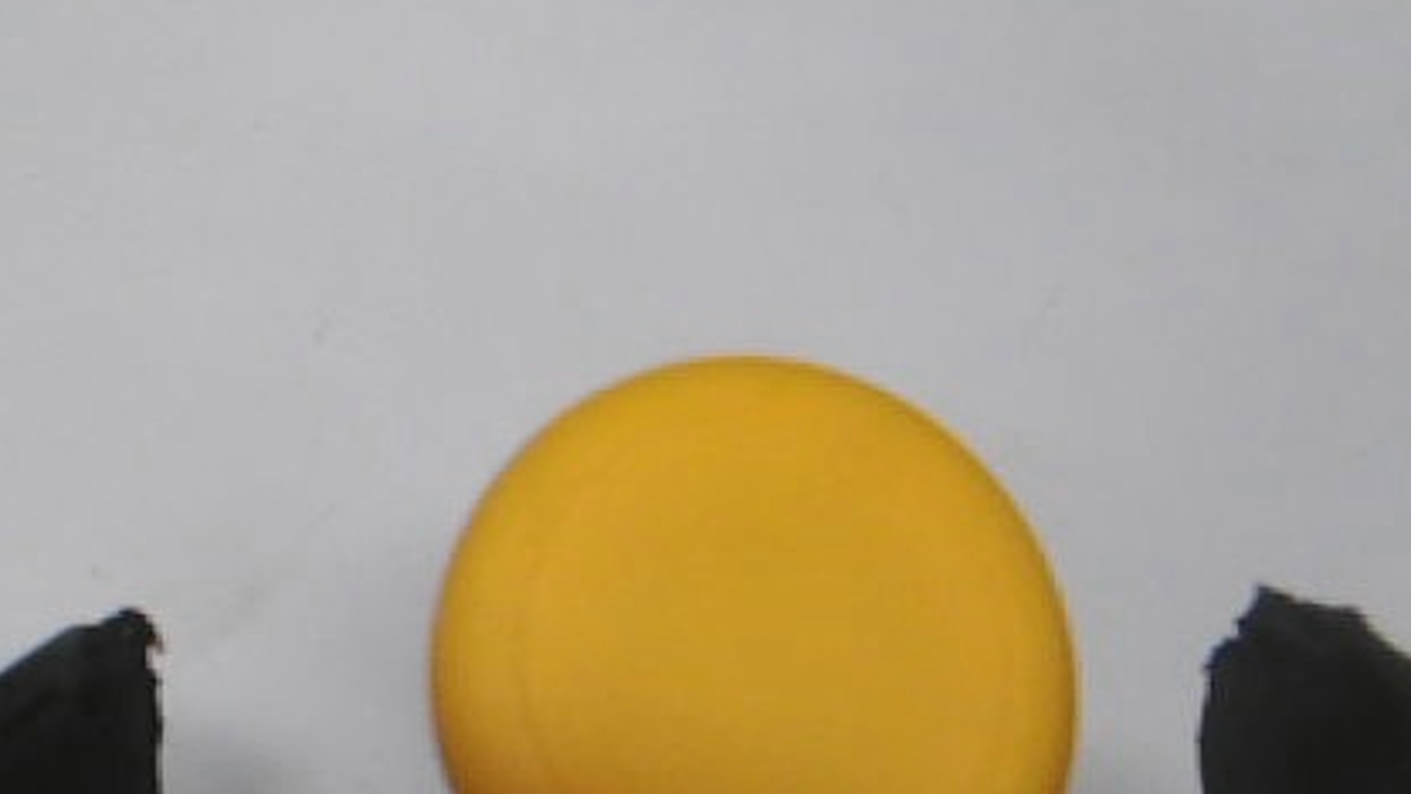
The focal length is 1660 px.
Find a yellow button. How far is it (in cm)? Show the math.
Location: (758, 676)
Edges: (431, 647), (1067, 788)
Apparent size = √((1067 − 431)² + (788 − 647)²) = 651 px
True size ≈ 3.8 cm
Distance = focal length × true size / apparent size = 1660 × 3.8 / 651 = 9.7 cm
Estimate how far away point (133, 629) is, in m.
0.108
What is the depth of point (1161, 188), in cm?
20.4
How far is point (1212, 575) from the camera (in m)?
0.184
